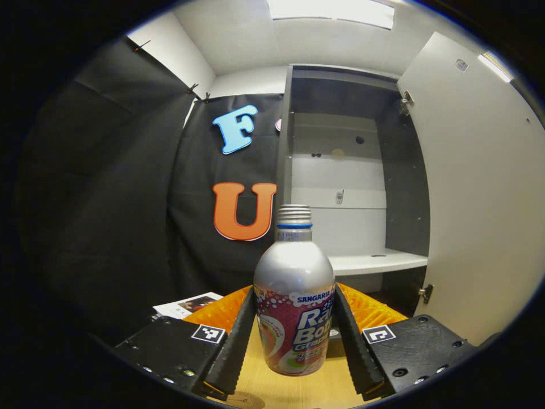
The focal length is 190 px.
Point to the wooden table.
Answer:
[301,392]

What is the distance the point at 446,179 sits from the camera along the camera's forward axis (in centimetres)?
24.0

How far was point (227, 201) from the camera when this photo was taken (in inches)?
31.41

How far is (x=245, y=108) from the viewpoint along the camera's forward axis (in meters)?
0.939

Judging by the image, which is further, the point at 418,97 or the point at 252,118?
the point at 252,118

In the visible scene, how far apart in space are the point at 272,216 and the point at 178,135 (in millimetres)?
712

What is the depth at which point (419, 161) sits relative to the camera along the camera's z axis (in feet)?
1.103

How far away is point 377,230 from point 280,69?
1.682 metres

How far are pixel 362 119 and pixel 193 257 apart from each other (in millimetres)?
1033

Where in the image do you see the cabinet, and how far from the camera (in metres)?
(356,170), 0.589 metres

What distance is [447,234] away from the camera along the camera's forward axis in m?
0.231

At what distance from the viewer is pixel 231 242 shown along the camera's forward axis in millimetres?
757

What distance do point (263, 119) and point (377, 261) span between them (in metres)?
0.945

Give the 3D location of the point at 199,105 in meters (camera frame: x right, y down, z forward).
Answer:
(-0.487, -0.693, 0.925)

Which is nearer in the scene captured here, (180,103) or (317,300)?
(317,300)

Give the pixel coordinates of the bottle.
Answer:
(294, 295)

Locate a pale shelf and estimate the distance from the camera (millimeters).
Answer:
(378, 261), 341 millimeters

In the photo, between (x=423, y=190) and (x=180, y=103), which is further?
(x=180, y=103)

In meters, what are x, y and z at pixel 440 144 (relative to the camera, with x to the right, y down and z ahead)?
(0.353, -0.154, 0.242)

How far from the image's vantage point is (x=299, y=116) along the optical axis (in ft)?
2.166

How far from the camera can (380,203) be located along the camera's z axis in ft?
1.815
